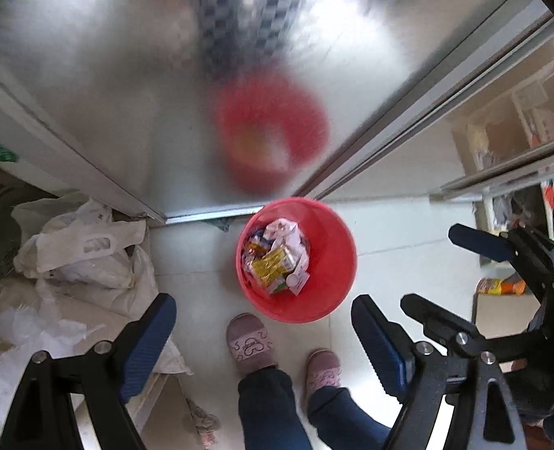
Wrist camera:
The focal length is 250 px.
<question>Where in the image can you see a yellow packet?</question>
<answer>column 272, row 264</answer>
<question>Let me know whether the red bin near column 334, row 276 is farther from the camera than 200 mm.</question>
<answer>Yep.</answer>
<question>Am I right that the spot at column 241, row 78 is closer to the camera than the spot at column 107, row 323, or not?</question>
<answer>Yep.</answer>
